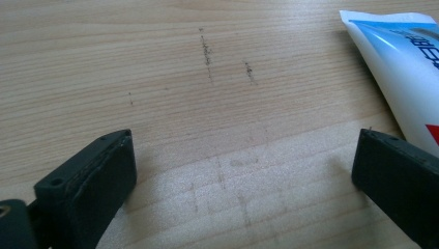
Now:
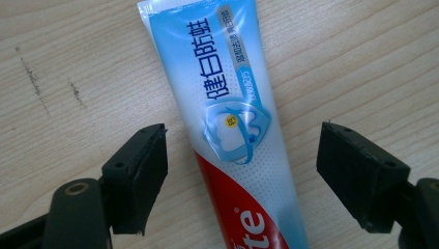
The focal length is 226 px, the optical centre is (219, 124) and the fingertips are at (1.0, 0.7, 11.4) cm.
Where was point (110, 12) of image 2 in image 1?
[296, 22]
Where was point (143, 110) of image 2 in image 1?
[324, 99]
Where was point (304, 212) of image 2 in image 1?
out of view
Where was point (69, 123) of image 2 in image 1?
[233, 96]
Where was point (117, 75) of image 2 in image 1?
[296, 65]
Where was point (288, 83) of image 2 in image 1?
out of view
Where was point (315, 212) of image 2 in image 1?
out of view
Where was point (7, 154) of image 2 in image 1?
[147, 112]
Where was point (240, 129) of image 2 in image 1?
out of view
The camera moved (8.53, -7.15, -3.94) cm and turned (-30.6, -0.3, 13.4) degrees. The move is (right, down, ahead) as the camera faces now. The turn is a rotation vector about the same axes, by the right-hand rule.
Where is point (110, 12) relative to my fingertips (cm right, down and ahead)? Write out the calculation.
In image 1: (296, 22)
Lens distortion: small
Corrected for the turn = (296, 22) rotated by (30.6, 0.3, -13.4) degrees = (284, -229)
Disparity in y = -229 - 12 = -241 px
Pixels from centre = -229 - 124 = -353 px
Depth = (focal length · move down - pixels from centre · move ahead) / disparity = (226 · (-7.15) - (-353) · (-3.94)) / (-241) = (-1615.9 - 1390.82) / (-241) = -3006.72 / (-241) = 12.5 cm
Right of the camera = (x - centre x) · depth / focal length = (110 - 219) · 12.5 / 226 = -6.0 cm
Down from the camera = (y - centre y) · depth / focal length = (12 - 124) · 12.5 / 226 = -6.2 cm
From the fingertips = (right, down, depth) - fingertips = (-6.0, -6.2, 12.5) - (1.0, 0.7, 11.4) = (-7.0, -6.9, 1.1) cm
Is that point where the fingertips would close? no
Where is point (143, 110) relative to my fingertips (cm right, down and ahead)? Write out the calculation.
In image 1: (324, 99)
Lens distortion: small
Corrected for the turn = (324, 99) rotated by (30.6, 0.3, -13.4) degrees = (327, -80)
Disparity in y = -80 - 110 = -190 px
Pixels from centre = -80 - 124 = -204 px
Depth = (focal length · move down - pixels from centre · move ahead) / disparity = (226 · (-7.15) - (-204) · (-3.94)) / (-190) = (-1615.9 - 803.76) / (-190) = -2419.66 / (-190) = 12.7 cm
Right of the camera = (x - centre x) · depth / focal length = (143 - 219) · 12.7 / 226 = -4.3 cm
Down from the camera = (y - centre y) · depth / focal length = (110 - 124) · 12.7 / 226 = -0.8 cm
From the fingertips = (right, down, depth) - fingertips = (-4.3, -0.8, 12.7) - (1.0, 0.7, 11.4) = (-5.3, -1.5, 1.3) cm
Is that point where the fingertips would close? no
